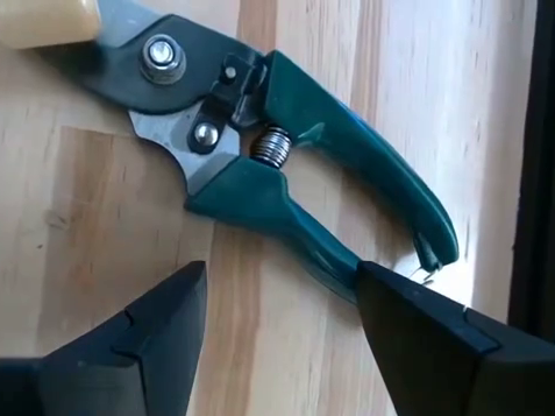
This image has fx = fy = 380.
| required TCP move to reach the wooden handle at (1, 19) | Left: 0.06 m, up: 0.07 m and back: 0.01 m. |
